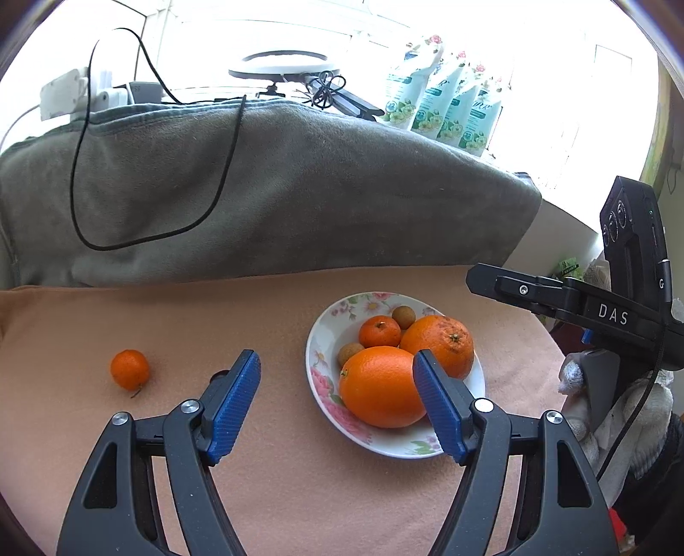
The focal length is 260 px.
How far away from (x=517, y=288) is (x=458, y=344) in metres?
0.11

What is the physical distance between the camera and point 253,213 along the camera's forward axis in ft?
0.74

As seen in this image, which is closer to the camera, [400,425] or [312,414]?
[400,425]

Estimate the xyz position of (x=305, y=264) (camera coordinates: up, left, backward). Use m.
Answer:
(0.022, 0.037, -0.301)

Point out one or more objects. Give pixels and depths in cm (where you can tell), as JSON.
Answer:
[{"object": "black cable", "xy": [71, 187]}, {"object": "floral plate", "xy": [398, 449], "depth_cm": 16.6}, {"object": "ring light", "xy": [282, 64]}, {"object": "grey blanket", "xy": [299, 193], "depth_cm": 22.8}, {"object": "small mandarin", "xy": [378, 332], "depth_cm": 24.2}, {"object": "loose mandarin", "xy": [129, 369], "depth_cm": 15.8}]

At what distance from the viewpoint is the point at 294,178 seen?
0.718 ft

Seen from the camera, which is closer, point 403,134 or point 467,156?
point 403,134

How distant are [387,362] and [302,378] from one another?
0.09 meters

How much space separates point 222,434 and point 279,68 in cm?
51.2

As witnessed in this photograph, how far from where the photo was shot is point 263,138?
198mm

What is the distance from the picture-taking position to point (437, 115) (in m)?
0.39

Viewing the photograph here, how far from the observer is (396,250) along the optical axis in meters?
0.34

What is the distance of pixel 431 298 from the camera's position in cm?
34.7

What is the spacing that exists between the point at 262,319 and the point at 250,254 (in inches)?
2.67

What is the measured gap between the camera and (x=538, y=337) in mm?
340

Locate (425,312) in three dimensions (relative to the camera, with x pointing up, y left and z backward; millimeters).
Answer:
(-32, -100, -288)

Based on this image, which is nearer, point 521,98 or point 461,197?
point 461,197

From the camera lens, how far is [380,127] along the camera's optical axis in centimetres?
23.4
